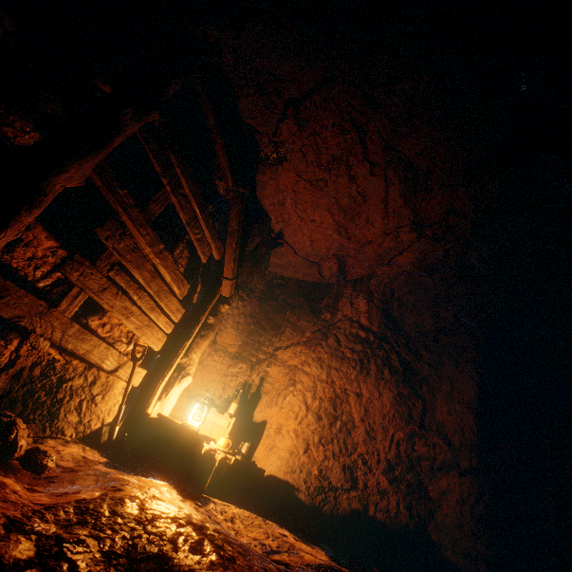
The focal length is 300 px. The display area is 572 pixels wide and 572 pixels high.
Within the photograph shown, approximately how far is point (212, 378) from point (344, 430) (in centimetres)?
283

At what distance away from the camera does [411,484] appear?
5.26 metres

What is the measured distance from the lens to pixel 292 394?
5903mm

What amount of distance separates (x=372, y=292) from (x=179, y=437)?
4367mm

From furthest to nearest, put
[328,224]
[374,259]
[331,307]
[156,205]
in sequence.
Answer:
[331,307] → [374,259] → [328,224] → [156,205]

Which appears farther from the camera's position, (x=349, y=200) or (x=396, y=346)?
(x=396, y=346)

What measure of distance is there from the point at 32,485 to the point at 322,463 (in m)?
4.25

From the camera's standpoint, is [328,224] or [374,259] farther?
[374,259]

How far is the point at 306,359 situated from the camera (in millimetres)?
6248

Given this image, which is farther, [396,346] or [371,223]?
[396,346]

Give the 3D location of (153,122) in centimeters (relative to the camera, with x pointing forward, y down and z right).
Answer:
(317, -174, -141)

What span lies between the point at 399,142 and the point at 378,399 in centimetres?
440

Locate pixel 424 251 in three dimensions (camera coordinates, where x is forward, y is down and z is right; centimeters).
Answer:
(512, -58, 232)

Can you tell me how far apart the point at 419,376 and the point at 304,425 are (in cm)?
239

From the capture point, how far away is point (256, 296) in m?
7.40

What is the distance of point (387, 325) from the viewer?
6.34 m

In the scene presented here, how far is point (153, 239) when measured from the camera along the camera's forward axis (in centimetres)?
365

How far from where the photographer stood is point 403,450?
5.48 meters

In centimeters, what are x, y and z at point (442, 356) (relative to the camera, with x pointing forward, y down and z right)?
(596, 135, 303)

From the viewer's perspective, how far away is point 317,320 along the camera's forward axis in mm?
6934

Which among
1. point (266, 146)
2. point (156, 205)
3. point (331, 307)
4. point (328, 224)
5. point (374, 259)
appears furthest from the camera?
point (331, 307)

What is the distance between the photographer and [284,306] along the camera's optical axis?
7278 mm

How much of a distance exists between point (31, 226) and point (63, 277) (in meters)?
0.64
